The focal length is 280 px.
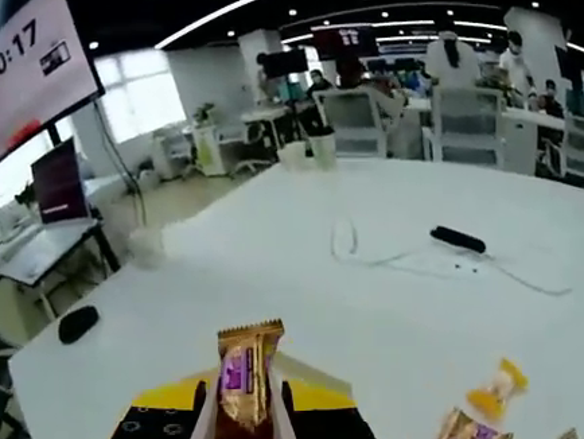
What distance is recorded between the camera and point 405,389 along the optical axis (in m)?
0.258

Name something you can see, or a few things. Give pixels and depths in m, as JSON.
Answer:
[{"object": "black bar", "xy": [458, 239], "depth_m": 0.466}, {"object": "cream tray", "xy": [314, 375], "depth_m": 0.270}]

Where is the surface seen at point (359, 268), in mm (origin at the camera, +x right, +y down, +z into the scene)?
(116, 80, 468)

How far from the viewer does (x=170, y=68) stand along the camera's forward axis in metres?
4.545

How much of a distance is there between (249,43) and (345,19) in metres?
2.160

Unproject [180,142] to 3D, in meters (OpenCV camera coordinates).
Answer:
(-1.722, -1.276, 4.193)

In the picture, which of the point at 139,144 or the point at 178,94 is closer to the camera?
the point at 139,144

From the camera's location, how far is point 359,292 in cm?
41.5

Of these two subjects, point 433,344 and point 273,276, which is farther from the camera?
point 273,276

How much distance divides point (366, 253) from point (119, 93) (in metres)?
5.027

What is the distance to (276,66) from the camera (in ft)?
11.516

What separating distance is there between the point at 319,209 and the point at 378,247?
0.217 meters

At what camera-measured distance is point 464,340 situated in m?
0.296

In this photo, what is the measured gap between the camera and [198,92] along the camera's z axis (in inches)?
201.04

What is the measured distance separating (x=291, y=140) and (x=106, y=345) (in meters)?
3.845

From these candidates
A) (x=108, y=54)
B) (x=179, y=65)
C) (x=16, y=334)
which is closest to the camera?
(x=16, y=334)

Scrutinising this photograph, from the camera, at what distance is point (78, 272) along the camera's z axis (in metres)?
2.186

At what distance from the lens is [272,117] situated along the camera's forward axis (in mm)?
3553
